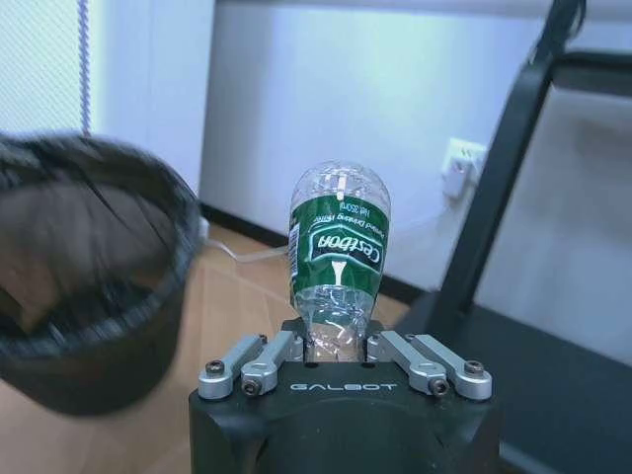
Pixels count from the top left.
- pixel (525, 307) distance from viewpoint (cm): 88
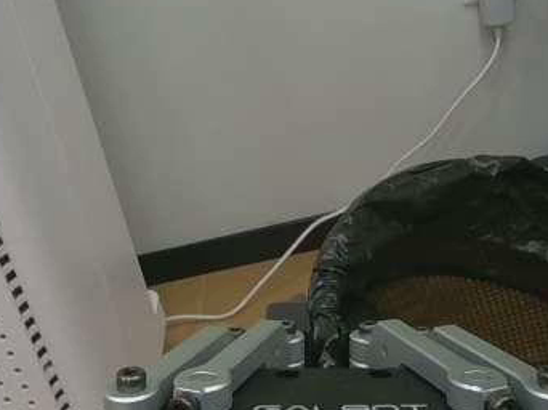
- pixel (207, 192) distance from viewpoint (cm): 104
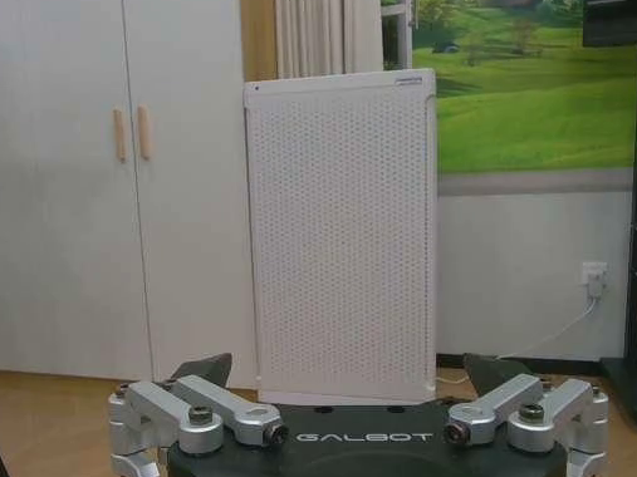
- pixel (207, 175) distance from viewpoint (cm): 159
